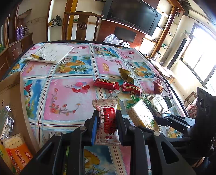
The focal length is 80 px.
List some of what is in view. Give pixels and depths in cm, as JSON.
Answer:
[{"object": "tabletop", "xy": [70, 97], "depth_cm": 18.3}, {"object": "small red-and-white snack packet", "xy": [107, 121], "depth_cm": 10.3}]

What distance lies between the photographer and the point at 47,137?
0.354 ft

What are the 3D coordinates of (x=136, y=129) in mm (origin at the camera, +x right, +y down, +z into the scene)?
(29, 39, 74)

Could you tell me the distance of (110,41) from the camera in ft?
3.84

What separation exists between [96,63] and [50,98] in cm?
20.7

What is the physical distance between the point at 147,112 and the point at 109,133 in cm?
9.6

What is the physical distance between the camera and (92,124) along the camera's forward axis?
84 millimetres

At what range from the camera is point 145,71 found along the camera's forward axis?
1.196 ft

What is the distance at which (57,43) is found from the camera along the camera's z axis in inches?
14.37

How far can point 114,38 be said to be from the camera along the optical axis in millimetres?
1287

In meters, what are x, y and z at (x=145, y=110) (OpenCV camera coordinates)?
(0.077, 0.040, 0.152)

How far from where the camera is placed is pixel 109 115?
10.6cm

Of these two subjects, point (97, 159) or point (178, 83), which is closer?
point (97, 159)

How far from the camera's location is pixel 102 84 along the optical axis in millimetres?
217

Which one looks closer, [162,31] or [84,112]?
[84,112]

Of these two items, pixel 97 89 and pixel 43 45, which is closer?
pixel 97 89

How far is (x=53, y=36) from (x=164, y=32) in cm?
253.5

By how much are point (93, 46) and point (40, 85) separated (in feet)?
1.13
